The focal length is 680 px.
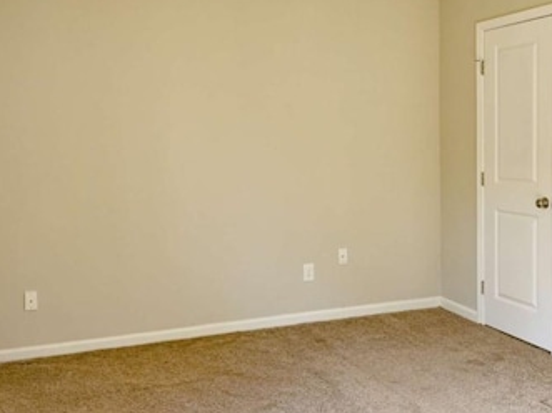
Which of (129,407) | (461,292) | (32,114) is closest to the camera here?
(129,407)

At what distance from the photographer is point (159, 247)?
4.44 meters

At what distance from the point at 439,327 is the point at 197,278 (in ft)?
5.46

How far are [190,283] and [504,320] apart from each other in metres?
2.08

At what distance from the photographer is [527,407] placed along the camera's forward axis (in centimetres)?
324

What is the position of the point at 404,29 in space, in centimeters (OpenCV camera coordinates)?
(94, -130, 489)

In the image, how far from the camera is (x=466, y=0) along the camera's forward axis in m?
4.62

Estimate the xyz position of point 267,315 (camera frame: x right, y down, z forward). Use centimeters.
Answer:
(-5, 75, 472)

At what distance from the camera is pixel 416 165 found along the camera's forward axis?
502 centimetres

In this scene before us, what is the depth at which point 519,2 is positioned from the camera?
4.09 meters

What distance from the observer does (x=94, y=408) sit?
3.44 metres

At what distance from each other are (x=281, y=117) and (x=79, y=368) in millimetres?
2015

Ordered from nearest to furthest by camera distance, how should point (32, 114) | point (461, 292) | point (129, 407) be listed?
point (129, 407) → point (32, 114) → point (461, 292)

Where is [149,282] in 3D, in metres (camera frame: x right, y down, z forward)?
(-0.80, 0.48, 4.43)

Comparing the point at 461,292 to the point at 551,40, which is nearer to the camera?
the point at 551,40

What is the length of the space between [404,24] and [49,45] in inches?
95.7

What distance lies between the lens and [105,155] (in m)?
4.29

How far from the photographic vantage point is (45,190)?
4.19 meters

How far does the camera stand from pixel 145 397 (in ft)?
11.7

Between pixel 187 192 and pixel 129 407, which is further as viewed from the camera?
pixel 187 192

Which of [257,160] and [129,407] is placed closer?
[129,407]

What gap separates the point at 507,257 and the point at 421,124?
1.23 metres

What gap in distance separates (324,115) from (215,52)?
2.85 ft
